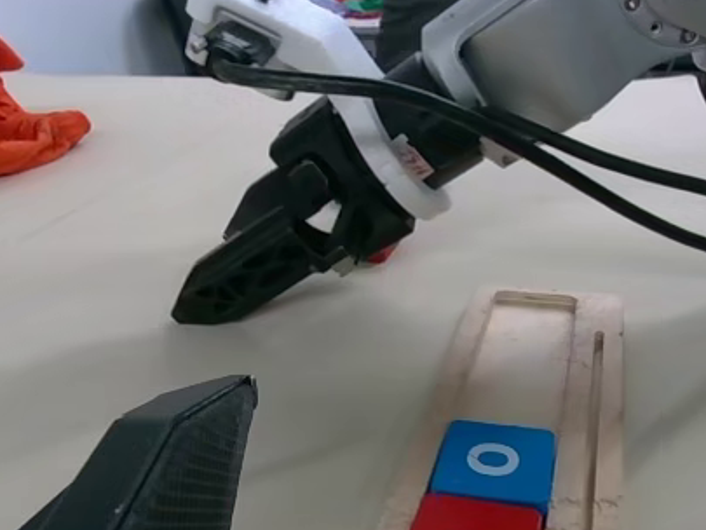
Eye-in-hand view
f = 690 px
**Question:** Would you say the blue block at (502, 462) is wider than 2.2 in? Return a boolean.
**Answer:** false

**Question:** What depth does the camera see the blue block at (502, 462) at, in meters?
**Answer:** 0.188 m

